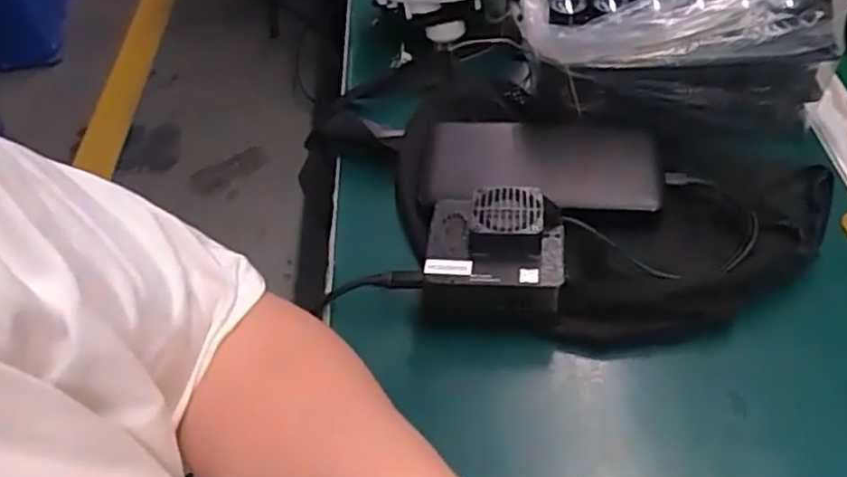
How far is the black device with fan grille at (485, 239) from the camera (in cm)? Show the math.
Edges: (428, 239), (564, 239)
Physical span ≈ 7.8 cm
Apparent span = 564 - 428 = 136 px
Focal length ≈ 680 px
Distance from the camera = focal length · physical span / apparent span = 680 · 7.8 / 136 = 39.0 cm
